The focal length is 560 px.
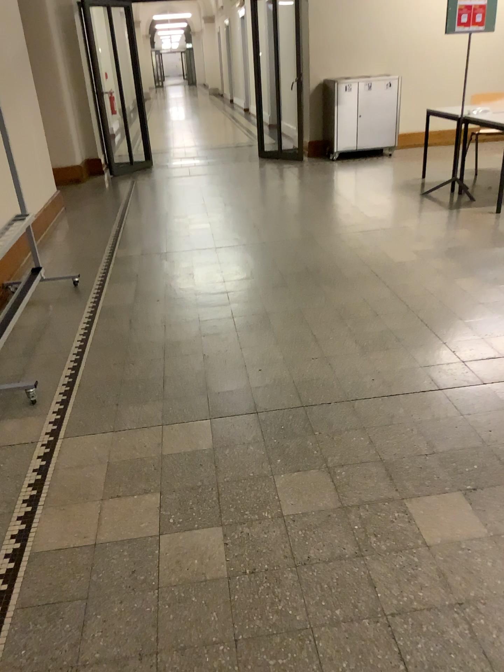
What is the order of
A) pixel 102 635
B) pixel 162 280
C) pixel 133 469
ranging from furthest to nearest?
pixel 162 280
pixel 133 469
pixel 102 635

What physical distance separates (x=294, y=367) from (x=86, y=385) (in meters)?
0.99

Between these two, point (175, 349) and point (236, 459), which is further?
point (175, 349)

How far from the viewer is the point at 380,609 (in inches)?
58.6

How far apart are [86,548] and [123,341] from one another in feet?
4.81

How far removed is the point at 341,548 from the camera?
5.50 feet

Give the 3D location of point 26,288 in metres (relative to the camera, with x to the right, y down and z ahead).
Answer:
(-1.38, -0.25, 3.44)

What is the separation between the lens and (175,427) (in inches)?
90.7

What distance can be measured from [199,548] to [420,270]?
2.59 meters

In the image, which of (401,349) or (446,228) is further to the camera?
(446,228)

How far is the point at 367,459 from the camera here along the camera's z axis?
6.67ft

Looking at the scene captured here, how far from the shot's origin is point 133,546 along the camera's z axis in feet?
5.69

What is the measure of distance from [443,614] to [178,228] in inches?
157

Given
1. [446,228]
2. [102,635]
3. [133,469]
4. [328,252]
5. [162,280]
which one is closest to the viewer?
[102,635]

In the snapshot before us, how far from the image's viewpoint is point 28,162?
376 cm

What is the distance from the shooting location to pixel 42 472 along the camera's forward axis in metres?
2.08

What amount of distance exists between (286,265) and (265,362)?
1.37 meters

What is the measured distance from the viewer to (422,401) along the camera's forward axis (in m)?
2.34

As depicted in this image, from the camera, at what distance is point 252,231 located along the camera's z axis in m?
4.73

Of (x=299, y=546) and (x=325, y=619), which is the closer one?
(x=325, y=619)

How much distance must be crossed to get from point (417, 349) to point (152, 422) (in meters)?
1.33

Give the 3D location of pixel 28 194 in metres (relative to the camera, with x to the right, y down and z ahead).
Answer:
(-1.48, -0.90, 3.74)

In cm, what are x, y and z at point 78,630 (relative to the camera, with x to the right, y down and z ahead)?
(-46, 80, 149)
